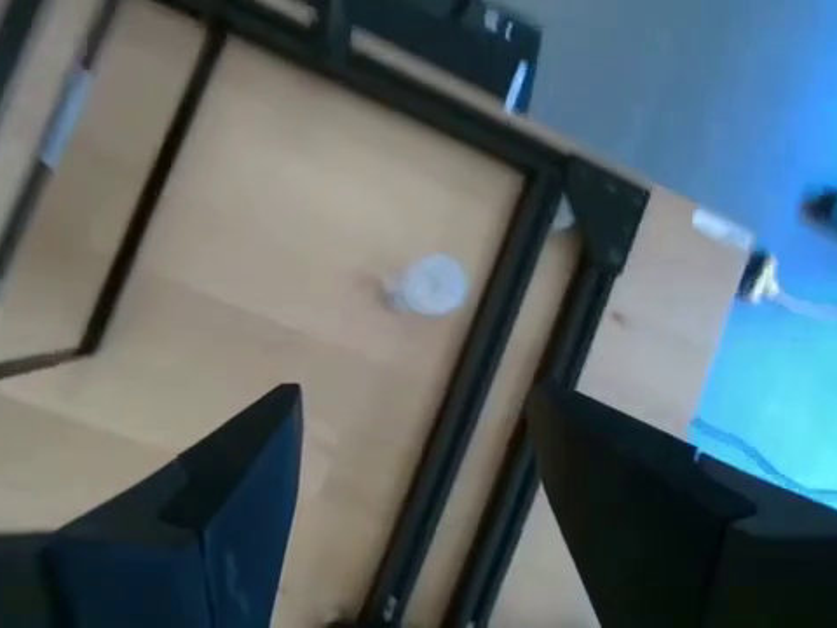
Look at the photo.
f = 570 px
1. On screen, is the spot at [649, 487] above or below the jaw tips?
Below
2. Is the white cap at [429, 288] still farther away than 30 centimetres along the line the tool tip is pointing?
No
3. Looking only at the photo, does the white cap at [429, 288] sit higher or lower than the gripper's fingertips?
Higher
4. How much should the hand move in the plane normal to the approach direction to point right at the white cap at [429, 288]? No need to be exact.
2 centimetres to the right and 4 centimetres down
